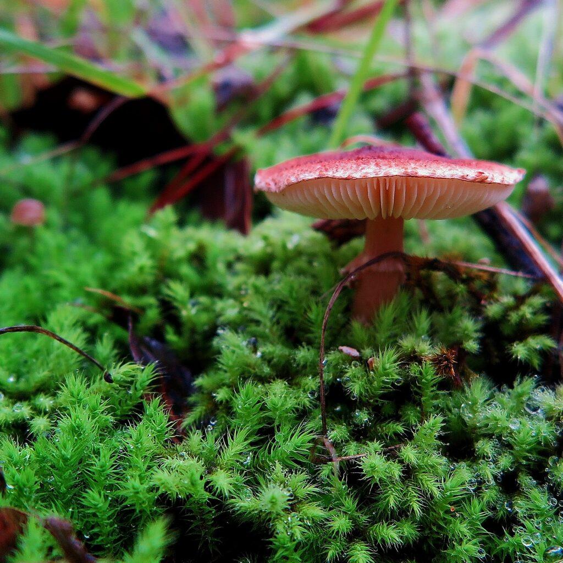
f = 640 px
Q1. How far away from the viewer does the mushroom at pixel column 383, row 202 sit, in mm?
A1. 94 mm, roughly.

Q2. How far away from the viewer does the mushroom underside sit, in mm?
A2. 94 mm, roughly.

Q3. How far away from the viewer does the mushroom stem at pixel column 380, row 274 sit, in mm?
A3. 106 mm, roughly.

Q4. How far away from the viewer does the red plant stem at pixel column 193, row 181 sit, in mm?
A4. 148 mm, roughly.

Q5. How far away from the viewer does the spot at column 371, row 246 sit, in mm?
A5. 107 mm, roughly.

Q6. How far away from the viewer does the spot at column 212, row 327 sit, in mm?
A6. 112 mm, roughly.

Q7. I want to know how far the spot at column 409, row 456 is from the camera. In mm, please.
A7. The camera is 88 mm from the spot at column 409, row 456.

